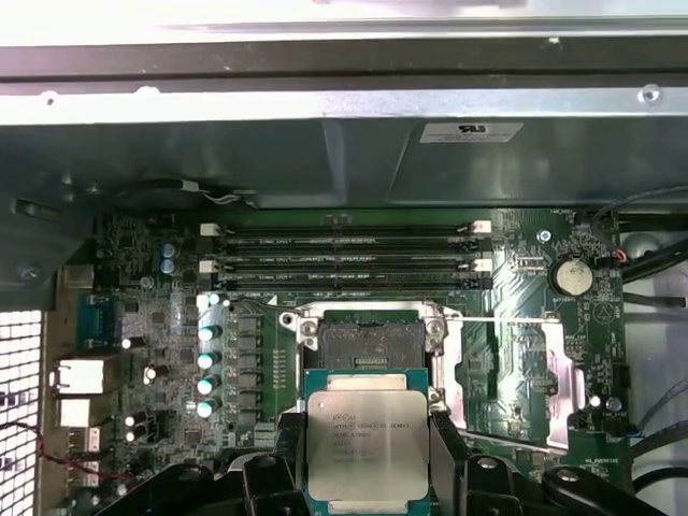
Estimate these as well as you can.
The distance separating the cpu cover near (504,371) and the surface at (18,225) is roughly 9.5 inches.
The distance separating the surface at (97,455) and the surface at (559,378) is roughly 9.3 inches.
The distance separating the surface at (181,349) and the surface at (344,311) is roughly 3.8 inches.
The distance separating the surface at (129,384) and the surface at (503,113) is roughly 9.4 inches.
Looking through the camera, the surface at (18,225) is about 6.4 inches away.
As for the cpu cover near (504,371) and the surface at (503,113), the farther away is the cpu cover near (504,371).
